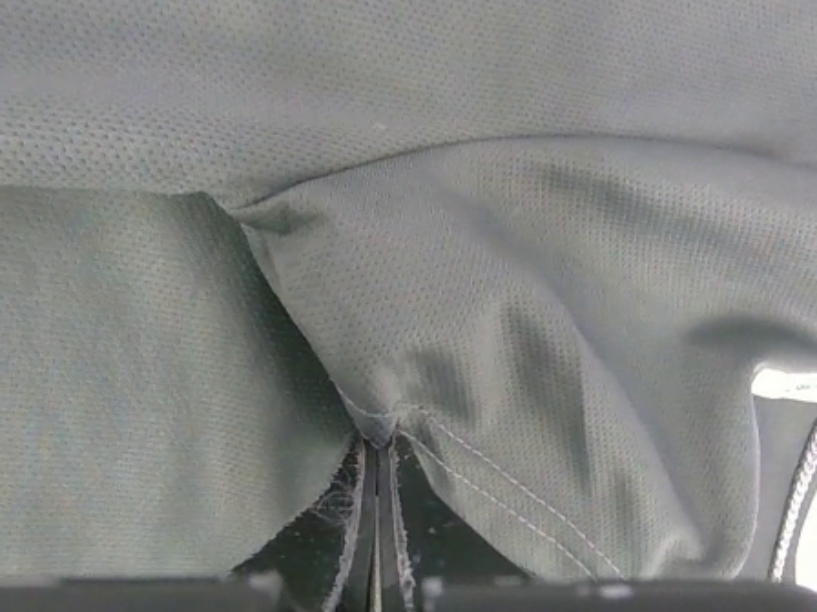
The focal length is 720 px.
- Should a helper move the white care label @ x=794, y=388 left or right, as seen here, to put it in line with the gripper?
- Left
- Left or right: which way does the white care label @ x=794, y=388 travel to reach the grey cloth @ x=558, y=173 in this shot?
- Left
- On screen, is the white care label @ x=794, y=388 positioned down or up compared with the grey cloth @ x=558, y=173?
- Down
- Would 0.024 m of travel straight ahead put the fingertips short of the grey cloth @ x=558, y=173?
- Yes
